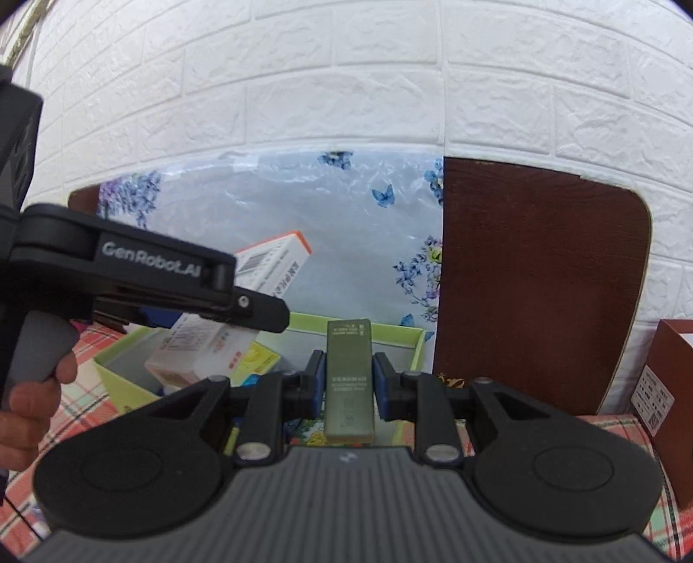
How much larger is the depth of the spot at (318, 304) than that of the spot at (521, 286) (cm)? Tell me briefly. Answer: 6.2cm, approximately.
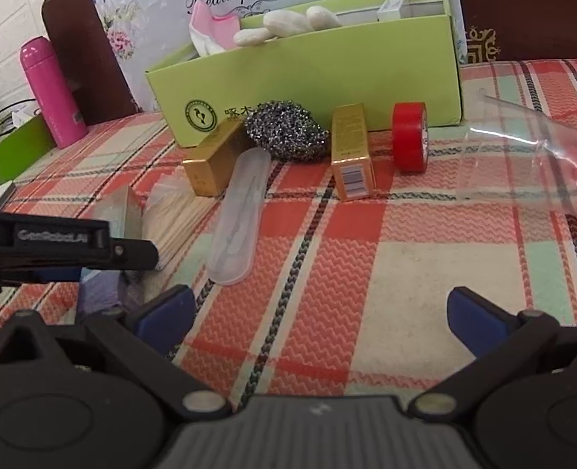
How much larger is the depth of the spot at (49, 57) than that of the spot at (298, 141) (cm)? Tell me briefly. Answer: 24.6cm, approximately.
